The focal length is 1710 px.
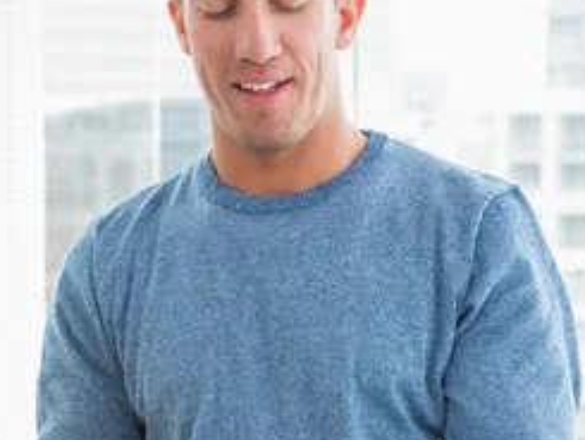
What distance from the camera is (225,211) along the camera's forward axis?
1741 millimetres

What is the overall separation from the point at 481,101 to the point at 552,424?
164cm

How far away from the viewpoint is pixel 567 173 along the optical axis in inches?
119

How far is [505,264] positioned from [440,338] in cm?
9

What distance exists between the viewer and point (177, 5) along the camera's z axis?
1.81 metres

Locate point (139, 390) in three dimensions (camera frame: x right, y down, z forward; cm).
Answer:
(-15, 17, 173)

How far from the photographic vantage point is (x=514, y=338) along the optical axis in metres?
1.63

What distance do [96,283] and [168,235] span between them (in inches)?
3.9

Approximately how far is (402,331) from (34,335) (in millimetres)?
1902

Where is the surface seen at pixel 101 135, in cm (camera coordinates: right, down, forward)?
(-40, -18, 357)

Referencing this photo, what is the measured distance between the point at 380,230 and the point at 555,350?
202mm

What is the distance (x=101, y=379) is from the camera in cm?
177

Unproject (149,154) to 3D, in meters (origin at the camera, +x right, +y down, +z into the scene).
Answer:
(-0.30, -0.14, 3.65)

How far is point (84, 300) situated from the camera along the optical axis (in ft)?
5.87

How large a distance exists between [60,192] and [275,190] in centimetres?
181

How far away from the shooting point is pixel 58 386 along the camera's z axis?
1778 mm

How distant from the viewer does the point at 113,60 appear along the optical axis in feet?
11.7

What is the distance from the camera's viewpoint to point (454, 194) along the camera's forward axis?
5.58ft

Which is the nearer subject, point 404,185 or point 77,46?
point 404,185

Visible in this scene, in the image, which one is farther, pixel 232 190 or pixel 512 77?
pixel 512 77

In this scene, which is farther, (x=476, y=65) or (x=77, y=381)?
(x=476, y=65)
